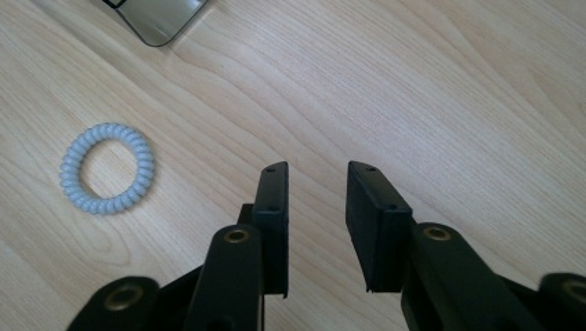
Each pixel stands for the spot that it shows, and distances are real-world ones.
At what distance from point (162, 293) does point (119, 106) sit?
158mm

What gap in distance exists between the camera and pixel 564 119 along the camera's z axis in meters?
0.18

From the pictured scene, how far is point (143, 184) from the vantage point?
0.17 metres

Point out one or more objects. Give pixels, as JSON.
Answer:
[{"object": "hair tie", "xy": [107, 168]}]

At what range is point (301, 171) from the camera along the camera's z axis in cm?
17.4

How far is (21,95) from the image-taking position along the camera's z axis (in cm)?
18.3

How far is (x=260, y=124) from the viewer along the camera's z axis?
17.9cm

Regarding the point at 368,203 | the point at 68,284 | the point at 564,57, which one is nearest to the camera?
the point at 368,203

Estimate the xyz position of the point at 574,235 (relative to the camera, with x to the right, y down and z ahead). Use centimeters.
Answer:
(15.6, 3.9, 16.6)

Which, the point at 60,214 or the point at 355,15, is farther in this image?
the point at 355,15

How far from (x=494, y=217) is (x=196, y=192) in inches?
6.65

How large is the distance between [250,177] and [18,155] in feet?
0.46

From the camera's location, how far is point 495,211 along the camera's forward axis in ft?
0.55

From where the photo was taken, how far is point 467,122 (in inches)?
7.02

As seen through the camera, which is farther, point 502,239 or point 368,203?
point 502,239

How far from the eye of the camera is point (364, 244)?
84 mm

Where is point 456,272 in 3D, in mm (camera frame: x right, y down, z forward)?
(32, 21, 58)

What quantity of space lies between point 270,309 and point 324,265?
0.04 metres
